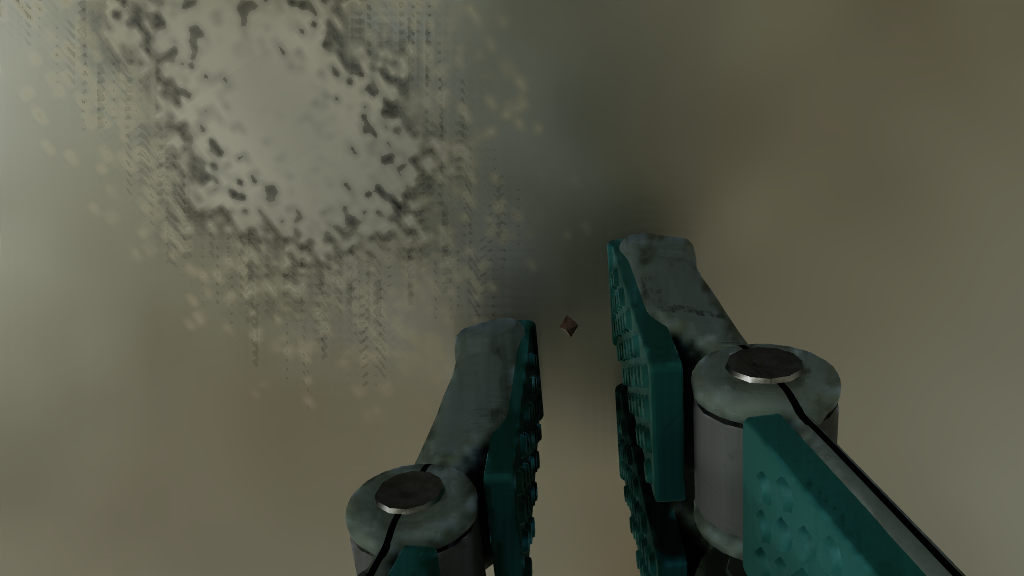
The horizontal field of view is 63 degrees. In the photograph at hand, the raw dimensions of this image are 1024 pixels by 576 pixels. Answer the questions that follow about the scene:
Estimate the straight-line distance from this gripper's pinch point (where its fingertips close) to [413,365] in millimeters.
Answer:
36

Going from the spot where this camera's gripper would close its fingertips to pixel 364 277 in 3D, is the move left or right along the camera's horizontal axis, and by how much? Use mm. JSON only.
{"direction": "left", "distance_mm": 36}

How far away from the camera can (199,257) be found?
14.5 centimetres

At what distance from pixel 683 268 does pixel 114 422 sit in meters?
0.109

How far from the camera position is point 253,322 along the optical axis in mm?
149

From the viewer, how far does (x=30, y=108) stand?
137 millimetres

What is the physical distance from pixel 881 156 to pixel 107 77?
0.408 feet

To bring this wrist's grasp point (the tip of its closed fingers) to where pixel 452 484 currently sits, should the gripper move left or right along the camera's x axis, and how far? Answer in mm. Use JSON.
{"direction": "left", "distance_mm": 17}

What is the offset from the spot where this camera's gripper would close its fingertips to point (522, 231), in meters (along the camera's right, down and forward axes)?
(-0.009, -0.028, 0.012)

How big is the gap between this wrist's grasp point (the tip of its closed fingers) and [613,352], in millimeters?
22

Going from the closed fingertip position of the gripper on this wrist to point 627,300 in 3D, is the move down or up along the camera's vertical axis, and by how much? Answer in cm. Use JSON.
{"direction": "up", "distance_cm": 1.7}

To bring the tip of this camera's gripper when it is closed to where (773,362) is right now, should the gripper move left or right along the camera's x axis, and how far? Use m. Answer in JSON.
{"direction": "right", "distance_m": 0.017}

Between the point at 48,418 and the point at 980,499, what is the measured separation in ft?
0.570

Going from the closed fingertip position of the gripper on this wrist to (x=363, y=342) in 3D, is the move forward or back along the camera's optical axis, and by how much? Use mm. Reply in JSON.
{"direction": "forward", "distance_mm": 21}

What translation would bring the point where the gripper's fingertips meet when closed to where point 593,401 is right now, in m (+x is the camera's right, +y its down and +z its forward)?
(0.004, 0.001, 0.023)

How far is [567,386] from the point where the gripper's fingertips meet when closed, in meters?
0.022

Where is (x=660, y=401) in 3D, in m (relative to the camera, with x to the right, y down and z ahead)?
(0.016, 0.013, 0.093)

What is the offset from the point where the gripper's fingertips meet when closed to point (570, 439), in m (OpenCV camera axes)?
(0.000, 0.009, 0.026)

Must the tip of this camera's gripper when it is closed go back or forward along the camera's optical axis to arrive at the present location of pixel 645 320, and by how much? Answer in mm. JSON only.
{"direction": "back", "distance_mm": 25}

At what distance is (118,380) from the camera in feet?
0.506
